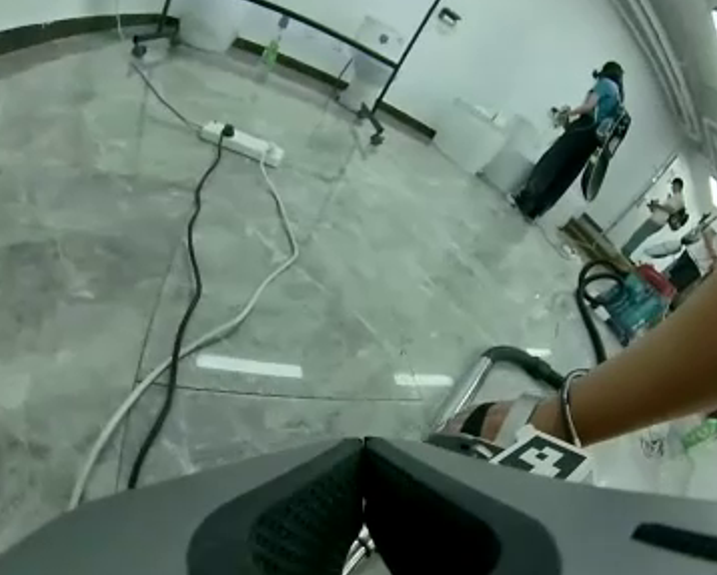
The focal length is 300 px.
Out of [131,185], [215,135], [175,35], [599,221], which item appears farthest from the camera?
[599,221]

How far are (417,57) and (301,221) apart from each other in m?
2.527

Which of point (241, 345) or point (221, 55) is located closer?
point (241, 345)

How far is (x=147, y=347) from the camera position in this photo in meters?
0.317

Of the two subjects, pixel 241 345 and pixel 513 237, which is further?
pixel 513 237

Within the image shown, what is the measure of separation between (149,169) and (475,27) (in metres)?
2.934

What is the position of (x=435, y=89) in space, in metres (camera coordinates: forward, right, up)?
(2.467, 0.711, 1.838)

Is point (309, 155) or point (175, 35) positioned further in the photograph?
point (175, 35)

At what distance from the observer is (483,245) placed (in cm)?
119.5

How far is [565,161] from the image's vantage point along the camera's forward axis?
2.088m

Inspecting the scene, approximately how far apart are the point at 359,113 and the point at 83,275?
1.906 metres

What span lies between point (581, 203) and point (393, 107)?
237.7cm

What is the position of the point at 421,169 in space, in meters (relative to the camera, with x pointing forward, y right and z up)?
(1.602, 0.350, 0.659)

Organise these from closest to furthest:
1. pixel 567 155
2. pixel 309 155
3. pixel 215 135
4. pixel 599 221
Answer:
pixel 215 135 < pixel 309 155 < pixel 567 155 < pixel 599 221

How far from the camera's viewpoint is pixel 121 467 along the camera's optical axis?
22.2cm

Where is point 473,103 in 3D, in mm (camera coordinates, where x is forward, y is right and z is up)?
(2594, 1123, 1808)

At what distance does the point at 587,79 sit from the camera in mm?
2420

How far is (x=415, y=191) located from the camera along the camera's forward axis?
4.057 feet

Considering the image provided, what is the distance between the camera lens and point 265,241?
55.5cm

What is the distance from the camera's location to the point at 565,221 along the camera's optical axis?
10.303 feet

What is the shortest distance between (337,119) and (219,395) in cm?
159.6

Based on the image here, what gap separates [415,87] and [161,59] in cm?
212.2

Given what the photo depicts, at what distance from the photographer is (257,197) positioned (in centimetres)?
64.5
